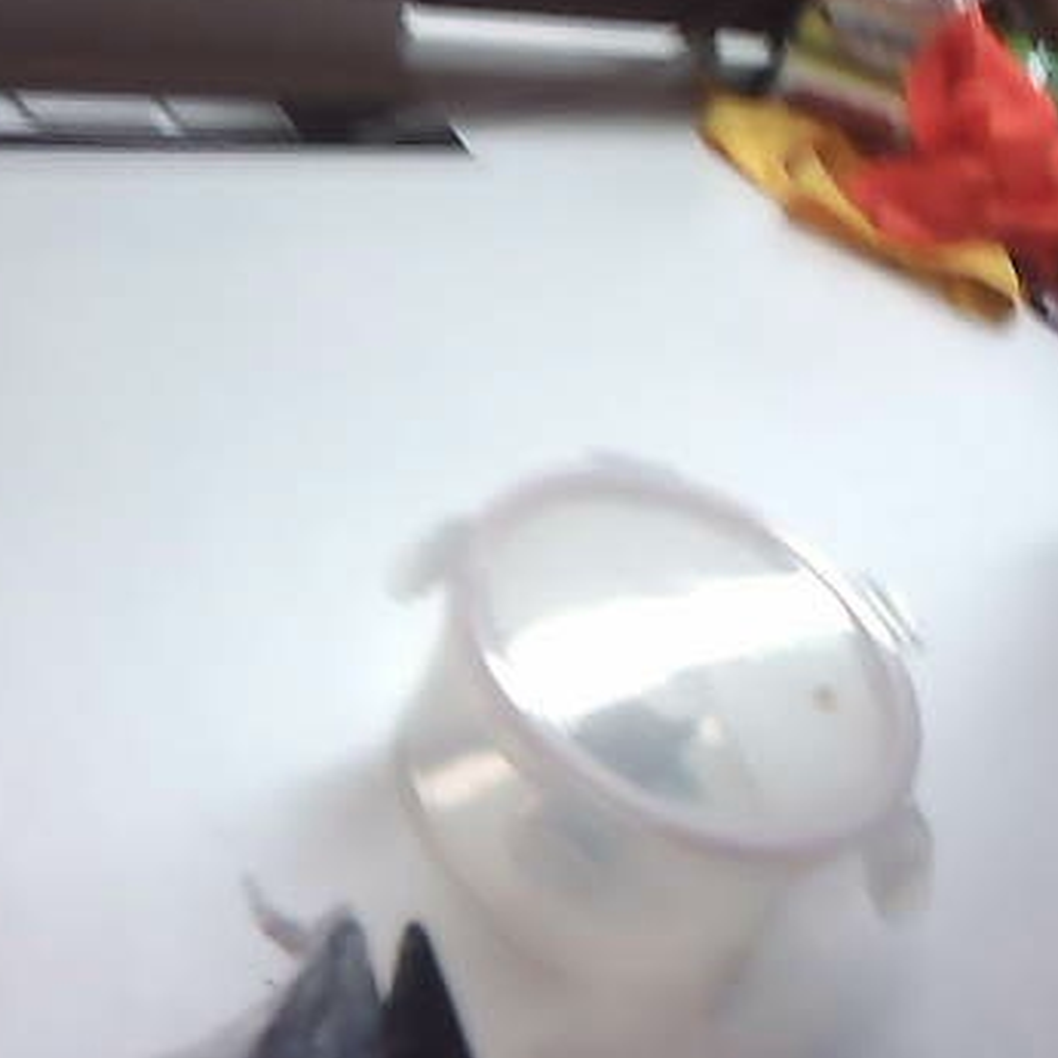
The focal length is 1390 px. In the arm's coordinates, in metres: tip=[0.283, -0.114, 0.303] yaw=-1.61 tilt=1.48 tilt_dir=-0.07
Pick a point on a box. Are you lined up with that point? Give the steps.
Box: pixel (663, 743)
Going straight down, the gripper lands: below the image
Gap right in the image: about 0.125 m
Gap up in the image: about 0.235 m
Image right, in the arm's axes = (cos(yaw), sin(yaw)) = (cos(-1.61), sin(-1.61)) = (-0.039, -0.999)
Image up, in the arm's axes = (-sin(yaw), cos(yaw)) = (0.999, -0.039)
Move = gap right * image right + gap up * image up = 0.125 * (-0.039, -0.999) + 0.235 * (0.999, -0.039) = (0.230, -0.134) m
New position = tip + move = (0.283, -0.114) + (0.230, -0.134) = (0.513, -0.248) m
Distance to move = sqrt(0.230^2 + (-0.134)^2) = 0.266 m
Lined up (within 0.02 m)? 0.266 >= 0.02, so no
